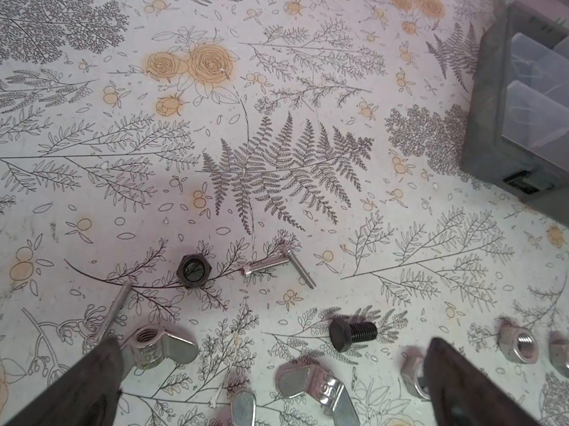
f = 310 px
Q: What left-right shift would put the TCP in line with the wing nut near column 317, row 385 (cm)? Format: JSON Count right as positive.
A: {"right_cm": 2.5}
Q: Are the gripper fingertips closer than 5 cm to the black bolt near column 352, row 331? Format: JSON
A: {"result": false}
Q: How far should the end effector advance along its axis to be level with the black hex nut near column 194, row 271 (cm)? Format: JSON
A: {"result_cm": 10.1}
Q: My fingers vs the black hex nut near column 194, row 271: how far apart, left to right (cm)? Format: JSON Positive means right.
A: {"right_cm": -5.8}
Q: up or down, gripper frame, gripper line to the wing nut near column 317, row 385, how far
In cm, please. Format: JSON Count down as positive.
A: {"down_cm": 11.1}
